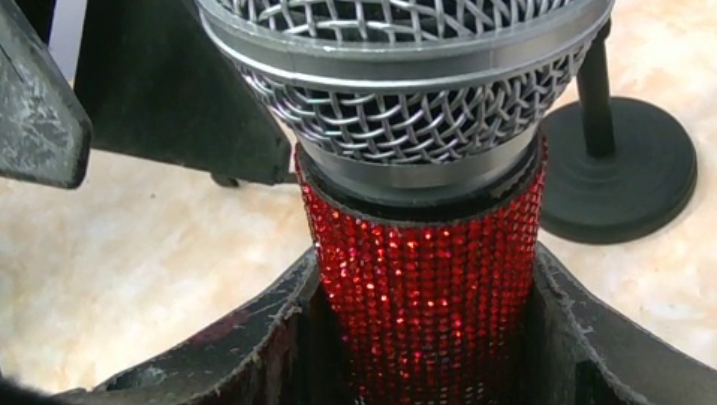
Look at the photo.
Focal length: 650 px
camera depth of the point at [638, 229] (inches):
13.6
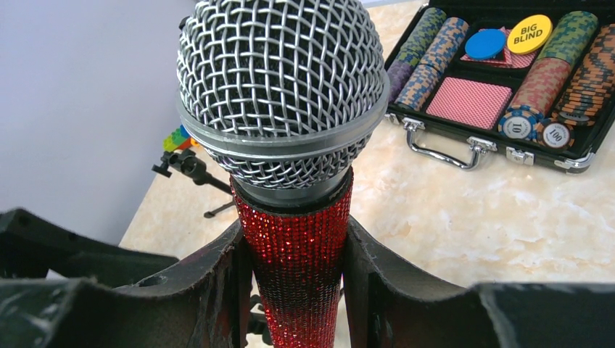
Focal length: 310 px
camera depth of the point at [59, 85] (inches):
26.9
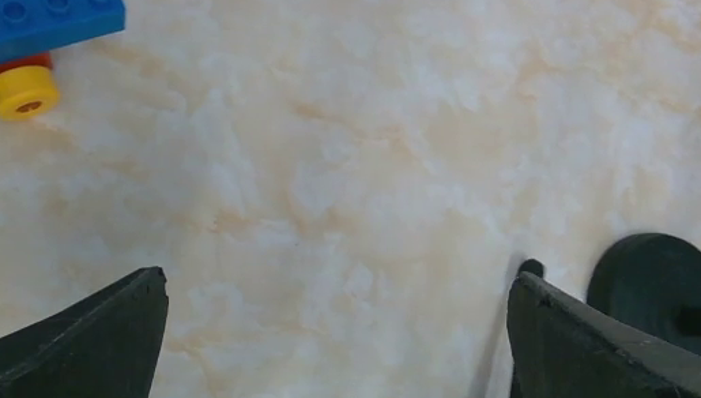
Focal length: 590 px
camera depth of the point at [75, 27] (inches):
9.1
